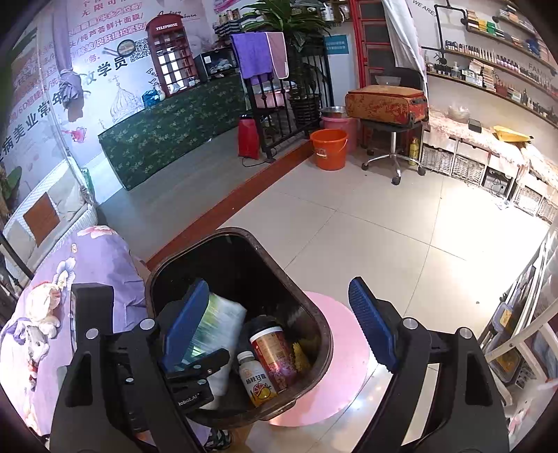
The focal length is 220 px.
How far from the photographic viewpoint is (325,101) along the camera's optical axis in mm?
1910

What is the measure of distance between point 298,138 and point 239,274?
5.456ft

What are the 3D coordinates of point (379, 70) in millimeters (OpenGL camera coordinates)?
(785, 1232, -1228)

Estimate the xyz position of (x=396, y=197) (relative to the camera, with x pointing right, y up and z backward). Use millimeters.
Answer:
(737, 185, -1221)

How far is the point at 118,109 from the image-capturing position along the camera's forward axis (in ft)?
5.716

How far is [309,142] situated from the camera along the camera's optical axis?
5.830ft

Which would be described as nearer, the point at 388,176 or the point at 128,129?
the point at 388,176

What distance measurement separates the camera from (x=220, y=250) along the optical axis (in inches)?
14.96

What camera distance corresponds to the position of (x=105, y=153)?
1611mm

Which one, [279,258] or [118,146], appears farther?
[118,146]

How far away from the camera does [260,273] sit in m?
0.347

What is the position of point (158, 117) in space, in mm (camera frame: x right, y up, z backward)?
(-1334, 1186, -1861)

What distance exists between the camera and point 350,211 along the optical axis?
1.212 metres

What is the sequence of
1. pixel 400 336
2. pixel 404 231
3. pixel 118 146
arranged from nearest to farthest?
pixel 400 336
pixel 404 231
pixel 118 146

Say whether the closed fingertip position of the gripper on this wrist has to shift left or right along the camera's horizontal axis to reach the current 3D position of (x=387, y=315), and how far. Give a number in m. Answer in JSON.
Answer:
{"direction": "right", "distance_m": 0.043}

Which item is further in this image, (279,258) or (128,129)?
(128,129)

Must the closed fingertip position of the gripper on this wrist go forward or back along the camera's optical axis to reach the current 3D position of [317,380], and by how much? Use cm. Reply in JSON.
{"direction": "forward", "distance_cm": 3.8}

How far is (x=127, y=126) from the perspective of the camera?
5.388 feet

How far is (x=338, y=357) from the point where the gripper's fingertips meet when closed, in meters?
0.287

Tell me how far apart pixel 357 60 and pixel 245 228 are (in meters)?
1.622

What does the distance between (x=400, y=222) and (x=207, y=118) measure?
2366mm

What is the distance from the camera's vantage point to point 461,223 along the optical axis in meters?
0.938

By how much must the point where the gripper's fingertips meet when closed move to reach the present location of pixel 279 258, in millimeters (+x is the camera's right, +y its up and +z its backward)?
(-7, -127, -942)

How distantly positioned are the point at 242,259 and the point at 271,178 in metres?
1.269

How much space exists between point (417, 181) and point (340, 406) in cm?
150.4

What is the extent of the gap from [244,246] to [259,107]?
131.2 centimetres

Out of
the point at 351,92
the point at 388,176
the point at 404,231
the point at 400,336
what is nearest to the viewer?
the point at 400,336
